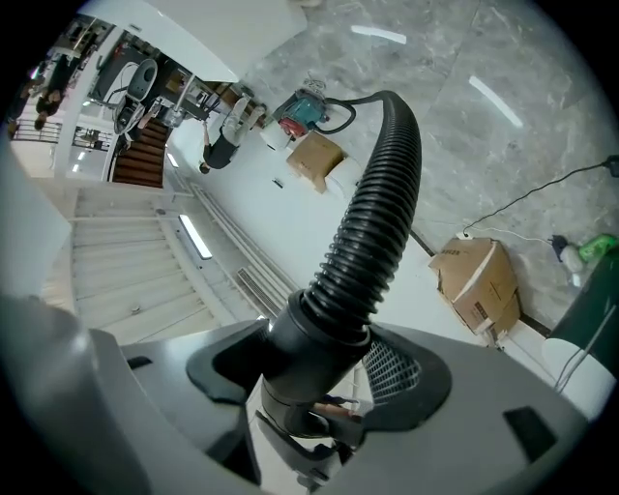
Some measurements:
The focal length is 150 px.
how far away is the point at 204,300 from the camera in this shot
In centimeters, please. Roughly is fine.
It's roughly 181 centimeters from the lens.
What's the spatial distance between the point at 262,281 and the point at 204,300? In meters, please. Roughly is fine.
I'd say 1.13 meters.
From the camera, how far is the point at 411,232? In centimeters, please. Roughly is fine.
244 centimeters or so.
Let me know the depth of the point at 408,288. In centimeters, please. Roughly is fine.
251 centimeters, roughly.
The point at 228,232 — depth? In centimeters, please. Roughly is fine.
Roughly 302 centimeters.
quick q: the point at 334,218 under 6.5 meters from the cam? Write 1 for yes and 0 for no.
1
